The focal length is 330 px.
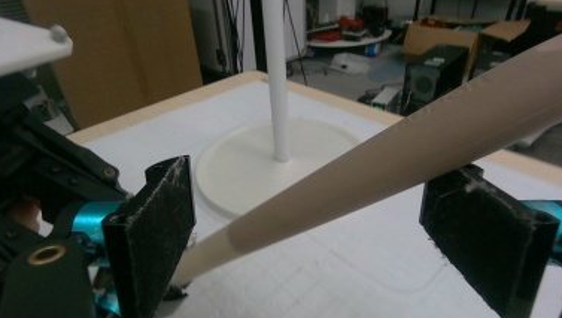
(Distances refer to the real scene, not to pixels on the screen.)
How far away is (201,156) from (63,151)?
25.0 cm

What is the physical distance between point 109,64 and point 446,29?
227.9cm

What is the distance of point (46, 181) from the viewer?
149 millimetres

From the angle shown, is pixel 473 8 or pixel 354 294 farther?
pixel 473 8

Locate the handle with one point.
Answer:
(419, 136)

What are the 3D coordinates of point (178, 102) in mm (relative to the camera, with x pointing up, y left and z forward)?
(109, 198, 619)

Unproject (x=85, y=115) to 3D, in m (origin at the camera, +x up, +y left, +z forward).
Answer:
(0.209, 0.947, 1.543)

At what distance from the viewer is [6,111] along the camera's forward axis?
0.459 feet

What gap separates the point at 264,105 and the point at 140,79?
1.35m

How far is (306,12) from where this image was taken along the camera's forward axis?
9.320ft

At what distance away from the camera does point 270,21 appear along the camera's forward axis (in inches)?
11.88

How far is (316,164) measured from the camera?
377 millimetres

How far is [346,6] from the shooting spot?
302.4 cm

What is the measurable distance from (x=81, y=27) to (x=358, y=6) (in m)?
2.56

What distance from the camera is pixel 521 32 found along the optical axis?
2.09 m

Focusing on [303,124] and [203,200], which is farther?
[303,124]

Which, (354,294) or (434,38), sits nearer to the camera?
(354,294)

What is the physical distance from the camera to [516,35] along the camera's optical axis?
6.738 feet
